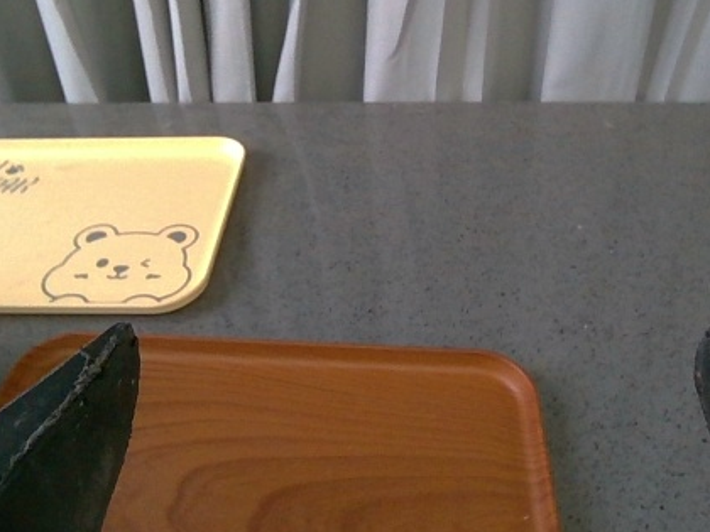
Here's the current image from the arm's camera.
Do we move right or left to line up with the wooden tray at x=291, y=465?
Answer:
left
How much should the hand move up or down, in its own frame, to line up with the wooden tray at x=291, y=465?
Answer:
down 9.0 inches
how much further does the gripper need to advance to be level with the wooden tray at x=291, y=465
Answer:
6.1 inches
